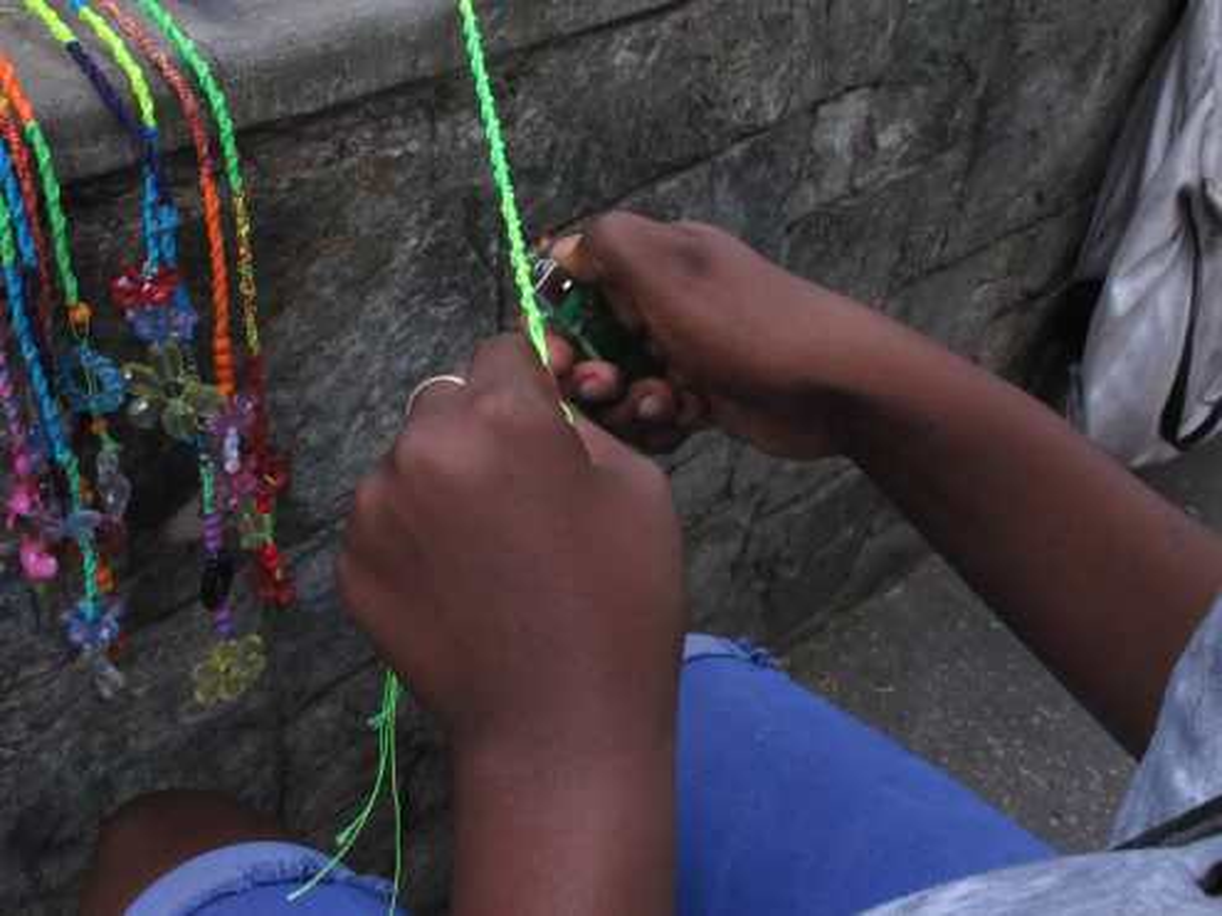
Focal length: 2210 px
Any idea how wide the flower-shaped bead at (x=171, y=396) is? Probably around 2.7 centimeters.
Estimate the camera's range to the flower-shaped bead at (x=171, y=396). Its depth is about 62.0 centimeters.
